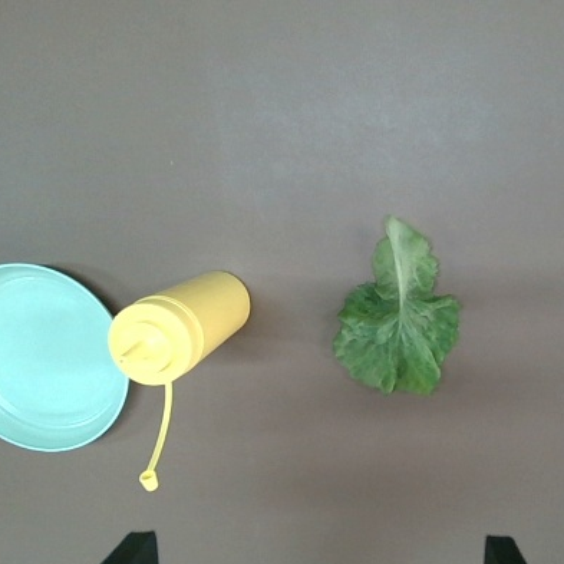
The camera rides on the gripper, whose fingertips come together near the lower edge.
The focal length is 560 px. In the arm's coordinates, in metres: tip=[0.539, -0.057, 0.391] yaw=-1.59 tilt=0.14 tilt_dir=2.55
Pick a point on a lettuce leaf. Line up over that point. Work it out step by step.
Lettuce leaf: at (396, 336)
Where the gripper would land: (379, 315)
Offset right in the image ~ 0.016 m
Offset up in the image ~ -0.021 m
Image right, in the arm's axes = (cos(yaw), sin(yaw)) = (cos(-1.59), sin(-1.59)) = (-0.019, -1.000)
Image up, in the arm's axes = (-sin(yaw), cos(yaw)) = (1.000, -0.019)
Move = offset right * image right + offset up * image up = 0.016 * (-0.019, -1.000) + (-0.021) * (1.000, -0.019) = (-0.021, -0.016) m
New position = tip + move = (0.539, -0.057) + (-0.021, -0.016) = (0.518, -0.073) m
Distance to move = sqrt((-0.021)**2 + (-0.016)**2) = 0.026 m
Already lined up (within 0.02 m)? 0.026 >= 0.02, so no
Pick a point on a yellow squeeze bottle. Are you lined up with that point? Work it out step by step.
Yellow squeeze bottle: at (167, 330)
Where the gripper would land: (379, 315)
Offset right in the image ~ -0.144 m
Offset up in the image ~ 0.016 m (measured parallel to the ground, though from here the point appears below the landing spot)
Image right, in the arm's axes = (cos(yaw), sin(yaw)) = (cos(-1.59), sin(-1.59)) = (-0.019, -1.000)
Image up, in the arm's axes = (-sin(yaw), cos(yaw)) = (1.000, -0.019)
Move = offset right * image right + offset up * image up = -0.144 * (-0.019, -1.000) + 0.016 * (1.000, -0.019) = (0.019, 0.144) m
New position = tip + move = (0.539, -0.057) + (0.019, 0.144) = (0.558, 0.087) m
Distance to move = sqrt(0.019**2 + 0.144**2) = 0.145 m
Lined up (within 0.02 m)? 0.145 >= 0.02, so no
